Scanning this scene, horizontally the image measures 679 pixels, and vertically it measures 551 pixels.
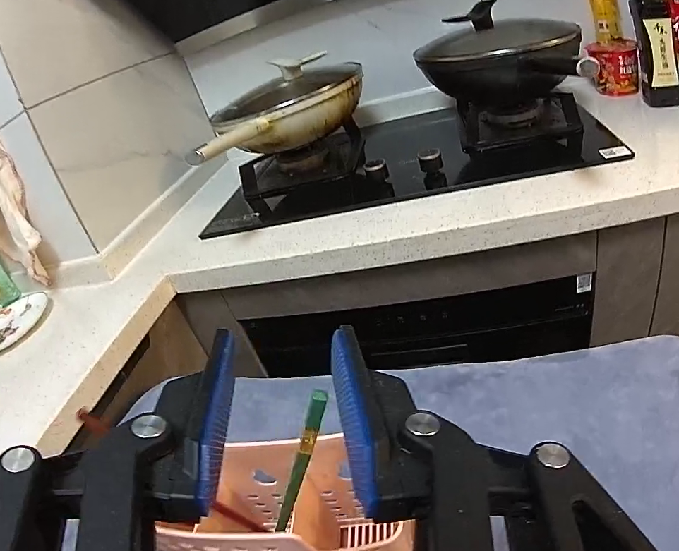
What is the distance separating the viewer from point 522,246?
0.566 metres

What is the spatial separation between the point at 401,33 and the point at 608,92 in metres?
0.511

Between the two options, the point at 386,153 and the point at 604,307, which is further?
the point at 386,153

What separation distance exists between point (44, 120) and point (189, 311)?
1.439 feet

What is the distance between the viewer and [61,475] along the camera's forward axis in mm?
66

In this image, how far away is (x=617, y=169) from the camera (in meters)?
0.538

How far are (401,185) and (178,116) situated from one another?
0.646 metres

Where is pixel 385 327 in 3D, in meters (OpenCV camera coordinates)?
(0.075, 0.083, 0.700)

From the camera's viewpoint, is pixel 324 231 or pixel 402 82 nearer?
pixel 324 231

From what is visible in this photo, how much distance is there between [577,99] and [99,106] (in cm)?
101.2

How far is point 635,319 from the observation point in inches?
23.88

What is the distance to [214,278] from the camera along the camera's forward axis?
680mm

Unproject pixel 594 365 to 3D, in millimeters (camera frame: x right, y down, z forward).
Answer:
(261, 95, 386)

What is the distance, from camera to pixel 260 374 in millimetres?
831

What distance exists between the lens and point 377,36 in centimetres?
94.3

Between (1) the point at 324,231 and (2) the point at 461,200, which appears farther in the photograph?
(1) the point at 324,231

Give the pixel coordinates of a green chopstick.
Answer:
[301, 456]

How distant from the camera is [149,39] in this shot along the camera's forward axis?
2.962 feet
